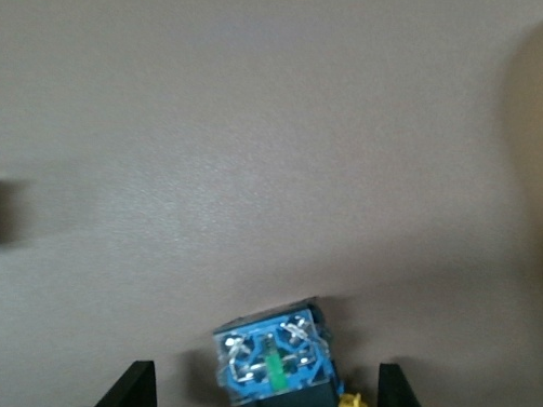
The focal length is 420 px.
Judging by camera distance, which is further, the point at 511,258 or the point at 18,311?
the point at 18,311

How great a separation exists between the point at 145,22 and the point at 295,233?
109 mm

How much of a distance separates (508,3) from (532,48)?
1.9 cm

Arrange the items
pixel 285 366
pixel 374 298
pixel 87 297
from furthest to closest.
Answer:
pixel 87 297
pixel 374 298
pixel 285 366

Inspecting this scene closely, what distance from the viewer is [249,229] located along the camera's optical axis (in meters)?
0.167

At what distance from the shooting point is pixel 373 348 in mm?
154

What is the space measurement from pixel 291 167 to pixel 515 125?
8.4 centimetres

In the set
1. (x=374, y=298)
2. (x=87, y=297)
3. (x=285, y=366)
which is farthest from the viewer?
(x=87, y=297)

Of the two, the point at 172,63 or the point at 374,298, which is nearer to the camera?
the point at 374,298

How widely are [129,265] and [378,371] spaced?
108 millimetres

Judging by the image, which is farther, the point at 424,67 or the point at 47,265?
the point at 47,265

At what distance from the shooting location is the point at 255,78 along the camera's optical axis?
171mm

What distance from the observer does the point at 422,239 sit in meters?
0.153

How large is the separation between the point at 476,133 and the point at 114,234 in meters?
0.149

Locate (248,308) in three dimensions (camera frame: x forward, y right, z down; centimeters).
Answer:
(16.4, -0.9, 4.2)

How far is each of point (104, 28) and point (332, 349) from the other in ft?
0.536

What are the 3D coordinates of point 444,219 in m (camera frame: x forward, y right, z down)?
(0.152, 0.064, 0.006)

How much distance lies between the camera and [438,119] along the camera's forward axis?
0.509ft

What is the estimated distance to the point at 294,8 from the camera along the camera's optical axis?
0.170 m

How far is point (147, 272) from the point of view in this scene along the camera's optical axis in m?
0.173

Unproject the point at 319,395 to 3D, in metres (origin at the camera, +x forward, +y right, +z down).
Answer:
(0.131, 0.015, 0.062)

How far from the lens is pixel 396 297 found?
154 mm

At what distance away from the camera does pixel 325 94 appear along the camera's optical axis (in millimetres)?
165
